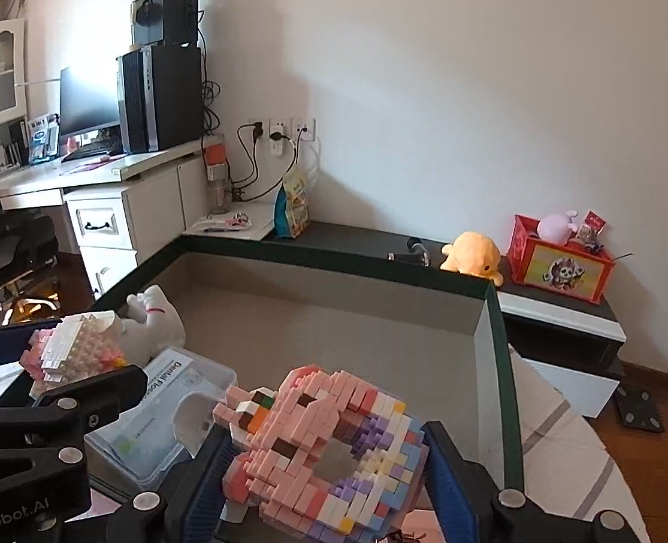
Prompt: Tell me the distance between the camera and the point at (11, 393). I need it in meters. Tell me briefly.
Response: That's 0.148 m.

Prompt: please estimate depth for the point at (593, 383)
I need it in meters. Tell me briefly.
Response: Close to 0.905 m.

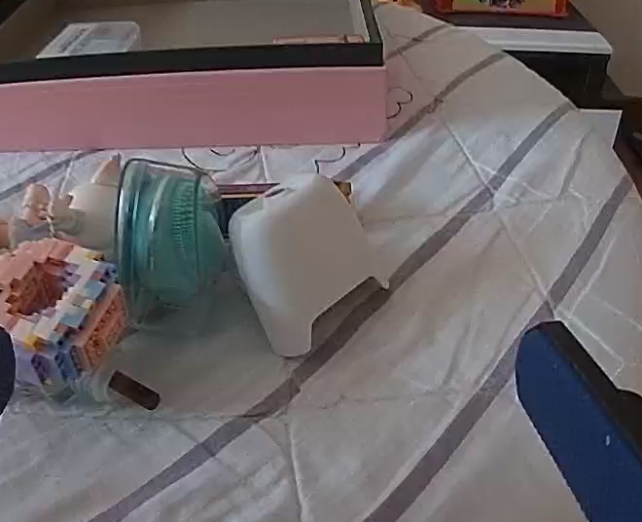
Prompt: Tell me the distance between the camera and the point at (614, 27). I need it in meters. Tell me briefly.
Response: That's 1.499 m.

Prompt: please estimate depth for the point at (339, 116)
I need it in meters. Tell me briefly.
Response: Close to 0.319 m.

